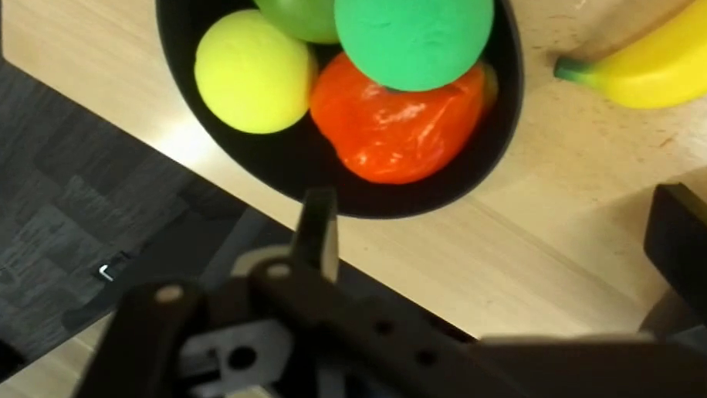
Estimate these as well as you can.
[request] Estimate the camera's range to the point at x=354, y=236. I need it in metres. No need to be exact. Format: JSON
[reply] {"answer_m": 0.42}
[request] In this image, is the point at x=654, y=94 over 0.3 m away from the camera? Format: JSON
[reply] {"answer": false}
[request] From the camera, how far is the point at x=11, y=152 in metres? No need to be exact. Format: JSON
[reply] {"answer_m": 2.00}
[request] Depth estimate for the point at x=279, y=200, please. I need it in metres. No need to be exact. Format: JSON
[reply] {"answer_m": 0.42}
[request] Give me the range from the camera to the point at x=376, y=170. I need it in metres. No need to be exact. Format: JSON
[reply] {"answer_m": 0.27}
